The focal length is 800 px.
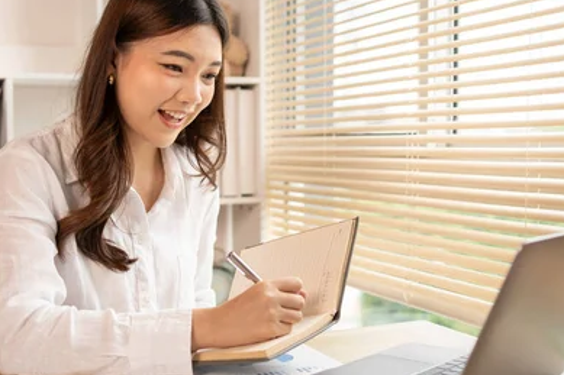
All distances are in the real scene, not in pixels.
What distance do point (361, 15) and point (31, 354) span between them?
1.25 m

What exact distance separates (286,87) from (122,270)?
1163 mm

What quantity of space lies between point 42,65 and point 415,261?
1.38 meters

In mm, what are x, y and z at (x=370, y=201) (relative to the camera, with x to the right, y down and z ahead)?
(222, 36, 2006)

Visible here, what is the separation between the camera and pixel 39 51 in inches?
98.7

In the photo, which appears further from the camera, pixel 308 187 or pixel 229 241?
pixel 229 241

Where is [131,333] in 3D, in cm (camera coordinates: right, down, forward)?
(-22, 21, 118)

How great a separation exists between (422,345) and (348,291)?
120 centimetres

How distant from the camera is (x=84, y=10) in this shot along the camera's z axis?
8.16 ft

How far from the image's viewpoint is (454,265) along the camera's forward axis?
1682 millimetres

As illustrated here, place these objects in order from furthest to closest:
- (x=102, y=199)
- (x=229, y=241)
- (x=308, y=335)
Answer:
(x=229, y=241), (x=102, y=199), (x=308, y=335)

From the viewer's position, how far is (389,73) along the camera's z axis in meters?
1.99

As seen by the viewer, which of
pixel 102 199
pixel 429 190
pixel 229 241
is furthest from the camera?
pixel 229 241

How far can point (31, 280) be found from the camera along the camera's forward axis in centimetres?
126

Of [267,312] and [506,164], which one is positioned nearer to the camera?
[267,312]

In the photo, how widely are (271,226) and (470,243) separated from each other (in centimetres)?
108

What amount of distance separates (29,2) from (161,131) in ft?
3.97

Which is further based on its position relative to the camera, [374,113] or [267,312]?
[374,113]

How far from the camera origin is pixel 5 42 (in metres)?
2.48

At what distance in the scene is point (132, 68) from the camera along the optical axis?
4.92ft

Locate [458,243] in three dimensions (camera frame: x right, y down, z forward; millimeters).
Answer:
(363, 116, 1645)

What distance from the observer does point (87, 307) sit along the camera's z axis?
4.90ft

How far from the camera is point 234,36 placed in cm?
265
